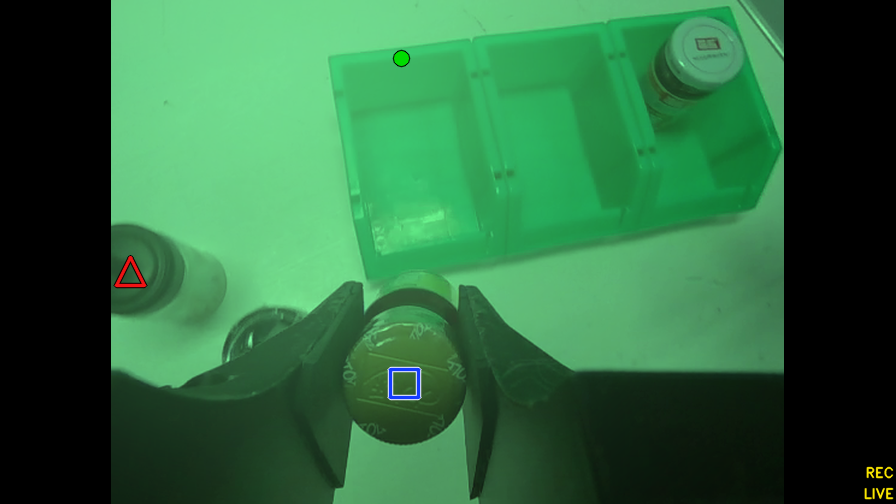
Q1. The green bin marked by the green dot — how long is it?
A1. 0.359 m.

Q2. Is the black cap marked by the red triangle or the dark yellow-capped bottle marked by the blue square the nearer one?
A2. The dark yellow-capped bottle.

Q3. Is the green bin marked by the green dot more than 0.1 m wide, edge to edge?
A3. Yes.

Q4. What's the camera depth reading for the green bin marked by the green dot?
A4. 0.386 m.

